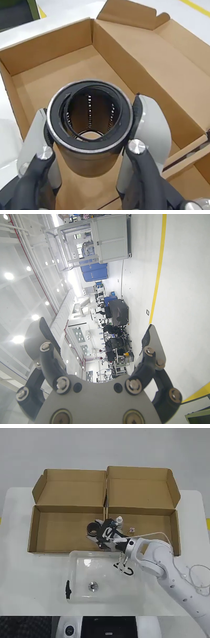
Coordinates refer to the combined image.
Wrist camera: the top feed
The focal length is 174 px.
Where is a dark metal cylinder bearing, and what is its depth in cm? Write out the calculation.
Position in the image: (88, 160)
Opposite edges: (57, 144), (131, 105)
Size in pixels = sqrt((131 - 57)^2 + (144 - 105)^2) = 84 px
True size ≈ 5.1 cm
Distance from the camera = focal length * true size / size in pixels = 174 * 5.1 / 84 = 10.6 cm
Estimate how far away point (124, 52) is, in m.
0.32
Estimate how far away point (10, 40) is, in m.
0.45
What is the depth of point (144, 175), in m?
0.08
